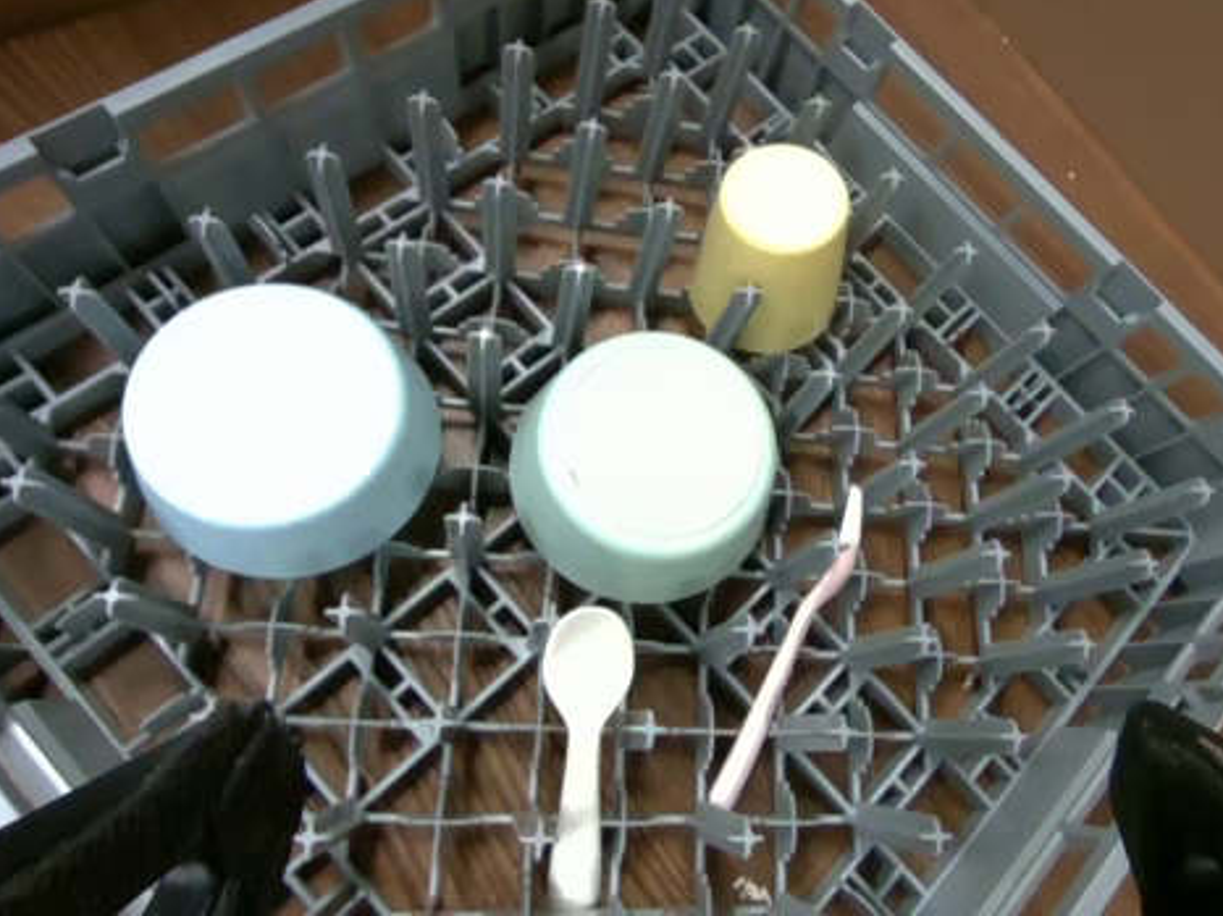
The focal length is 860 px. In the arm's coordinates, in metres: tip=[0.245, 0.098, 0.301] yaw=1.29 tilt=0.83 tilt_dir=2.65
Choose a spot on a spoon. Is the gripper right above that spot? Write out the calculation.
Spoon: pixel (586, 733)
Spot straight below the gripper: (549, 755)
Offset right in the picture ~ 0.014 m
Offset up in the picture ~ 0.008 m
Picture right, in the arm's axes = (cos(yaw), sin(yaw)) = (cos(1.29), sin(1.29)) = (0.277, 0.961)
Picture up, in the arm's axes = (-sin(yaw), cos(yaw)) = (-0.961, 0.277)
Move = offset right * picture right + offset up * picture up = 0.014 * (0.277, 0.961) + 0.008 * (-0.961, 0.277) = (-0.004, 0.016) m
Goal = tip + move = (0.245, 0.098) + (-0.004, 0.016) = (0.241, 0.114) m
Distance to move = sqrt((-0.004)**2 + 0.016**2) = 0.016 m
Lined up (within 0.02 m)? 0.016 < 0.02, so yes
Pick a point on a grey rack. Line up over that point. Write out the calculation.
Grey rack: pixel (1179, 366)
Spot straight below the gripper: (549, 755)
Offset right in the picture ~ 0.298 m
Offset up in the picture ~ 0.186 m
Picture right, in the arm's axes = (cos(yaw), sin(yaw)) = (cos(1.29), sin(1.29)) = (0.277, 0.961)
Picture up, in the arm's axes = (-sin(yaw), cos(yaw)) = (-0.961, 0.277)
Move = offset right * picture right + offset up * picture up = 0.298 * (0.277, 0.961) + 0.186 * (-0.961, 0.277) = (-0.096, 0.338) m
Goal = tip + move = (0.245, 0.098) + (-0.096, 0.338) = (0.149, 0.436) m
Distance to move = sqrt((-0.096)**2 + 0.338**2) = 0.351 m
Lined up before the move (within 0.02 m)? 0.351 >= 0.02, so no
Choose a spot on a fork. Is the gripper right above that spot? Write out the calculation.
Fork: pixel (775, 686)
Spot straight below the gripper: (549, 755)
Offset right in the picture ~ 0.096 m
Offset up in the picture ~ 0.030 m
Picture right, in the arm's axes = (cos(yaw), sin(yaw)) = (cos(1.29), sin(1.29)) = (0.277, 0.961)
Picture up, in the arm's axes = (-sin(yaw), cos(yaw)) = (-0.961, 0.277)
Move = offset right * picture right + offset up * picture up = 0.096 * (0.277, 0.961) + 0.030 * (-0.961, 0.277) = (-0.002, 0.101) m
Goal = tip + move = (0.245, 0.098) + (-0.002, 0.101) = (0.243, 0.199) m
Distance to move = sqrt((-0.002)**2 + 0.101**2) = 0.101 m
Lined up (within 0.02 m)? 0.101 >= 0.02, so no
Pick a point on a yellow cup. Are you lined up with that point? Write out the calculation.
Yellow cup: pixel (775, 234)
Spot straight below the gripper: (549, 755)
Offset right in the picture ~ 0.077 m
Offset up in the picture ~ 0.213 m
Picture right, in the arm's axes = (cos(yaw), sin(yaw)) = (cos(1.29), sin(1.29)) = (0.277, 0.961)
Picture up, in the arm's axes = (-sin(yaw), cos(yaw)) = (-0.961, 0.277)
Move = offset right * picture right + offset up * picture up = 0.077 * (0.277, 0.961) + 0.213 * (-0.961, 0.277) = (-0.183, 0.133) m
Goal = tip + move = (0.245, 0.098) + (-0.183, 0.133) = (0.062, 0.231) m
Distance to move = sqrt((-0.183)**2 + 0.133**2) = 0.226 m
Lined up (within 0.02 m)? 0.226 >= 0.02, so no
